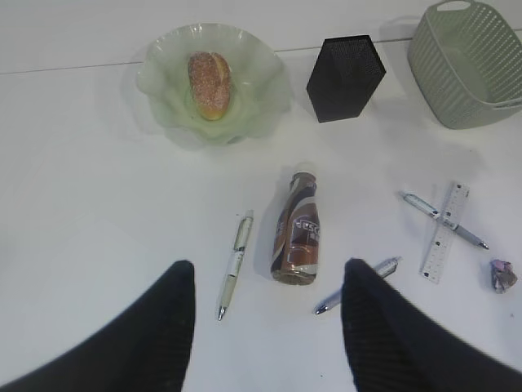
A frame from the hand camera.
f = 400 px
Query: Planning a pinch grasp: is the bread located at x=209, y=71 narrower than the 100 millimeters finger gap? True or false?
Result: True.
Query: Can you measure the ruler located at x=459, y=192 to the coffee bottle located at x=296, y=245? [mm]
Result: 292 millimeters.
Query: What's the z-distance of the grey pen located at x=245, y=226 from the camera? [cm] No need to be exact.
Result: 54 centimeters.
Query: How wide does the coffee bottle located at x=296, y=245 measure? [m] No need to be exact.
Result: 0.05 meters.
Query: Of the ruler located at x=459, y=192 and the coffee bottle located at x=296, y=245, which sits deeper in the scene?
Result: The ruler.
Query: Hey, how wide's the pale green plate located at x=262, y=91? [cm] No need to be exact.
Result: 22 centimeters.
